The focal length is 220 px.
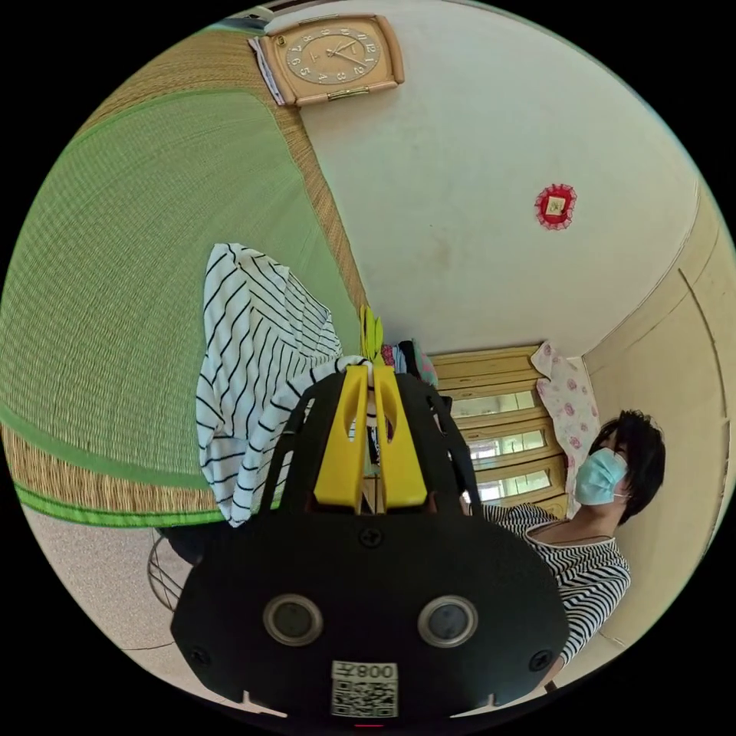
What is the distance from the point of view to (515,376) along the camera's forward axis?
1.661m

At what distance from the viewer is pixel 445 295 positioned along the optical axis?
1.236m

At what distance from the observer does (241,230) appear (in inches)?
10.11

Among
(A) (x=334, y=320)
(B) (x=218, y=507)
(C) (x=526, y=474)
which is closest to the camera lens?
(B) (x=218, y=507)

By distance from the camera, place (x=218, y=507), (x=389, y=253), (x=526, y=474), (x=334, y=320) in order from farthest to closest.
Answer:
(x=526, y=474) > (x=389, y=253) > (x=334, y=320) > (x=218, y=507)

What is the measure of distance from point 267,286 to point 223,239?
11.1cm

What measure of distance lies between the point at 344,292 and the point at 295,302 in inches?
16.59

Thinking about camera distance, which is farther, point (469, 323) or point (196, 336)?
point (469, 323)

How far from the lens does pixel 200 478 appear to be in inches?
6.54

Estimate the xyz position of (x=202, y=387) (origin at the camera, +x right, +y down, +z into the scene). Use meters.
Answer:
(-0.180, 0.014, 0.190)

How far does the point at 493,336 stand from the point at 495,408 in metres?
0.615

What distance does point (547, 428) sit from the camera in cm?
146.9

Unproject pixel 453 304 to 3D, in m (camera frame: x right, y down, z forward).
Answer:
(0.547, -0.458, 1.314)

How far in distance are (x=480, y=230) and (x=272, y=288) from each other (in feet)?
3.175

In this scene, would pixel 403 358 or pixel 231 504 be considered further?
pixel 403 358

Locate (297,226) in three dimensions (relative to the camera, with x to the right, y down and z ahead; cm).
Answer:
(-17.8, -35.8, 43.4)

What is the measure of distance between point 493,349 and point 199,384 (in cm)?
211.2

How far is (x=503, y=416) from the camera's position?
1.604 m

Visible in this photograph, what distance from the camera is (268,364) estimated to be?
1.029 feet

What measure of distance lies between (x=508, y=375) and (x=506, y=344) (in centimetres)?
30.6

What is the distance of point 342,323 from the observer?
2.437 feet

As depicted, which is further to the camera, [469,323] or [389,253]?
[469,323]

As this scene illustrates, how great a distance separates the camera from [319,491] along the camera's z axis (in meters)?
0.062
